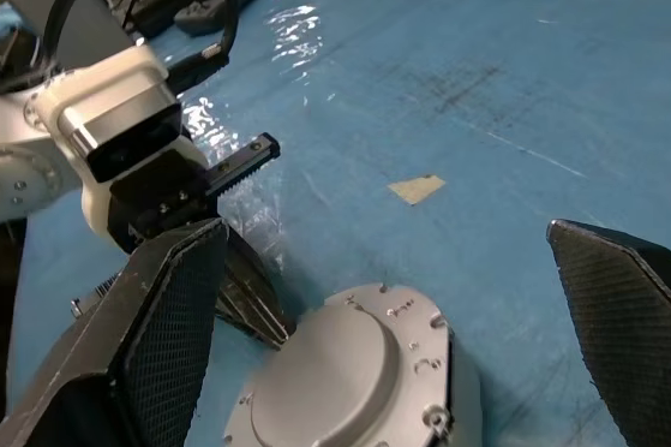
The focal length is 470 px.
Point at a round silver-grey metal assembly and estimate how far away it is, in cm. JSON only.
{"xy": [367, 394], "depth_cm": 13.8}
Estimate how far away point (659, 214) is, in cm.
20.9
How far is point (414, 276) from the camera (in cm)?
23.5
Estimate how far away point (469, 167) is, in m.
0.277
